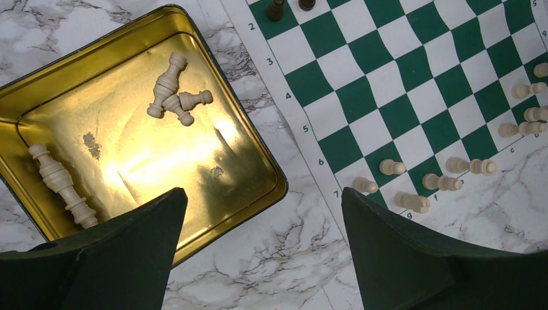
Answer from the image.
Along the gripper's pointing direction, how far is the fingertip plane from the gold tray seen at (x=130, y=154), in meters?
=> Roughly 0.082 meters.
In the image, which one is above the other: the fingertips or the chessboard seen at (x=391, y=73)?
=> The chessboard seen at (x=391, y=73).
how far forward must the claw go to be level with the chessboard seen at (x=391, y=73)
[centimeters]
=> Roughly 17.1 centimeters.
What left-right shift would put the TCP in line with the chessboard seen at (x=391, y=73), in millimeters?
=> Right: 128 millimeters.
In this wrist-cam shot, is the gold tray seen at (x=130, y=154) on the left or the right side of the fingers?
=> Left.
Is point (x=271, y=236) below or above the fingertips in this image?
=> Below.
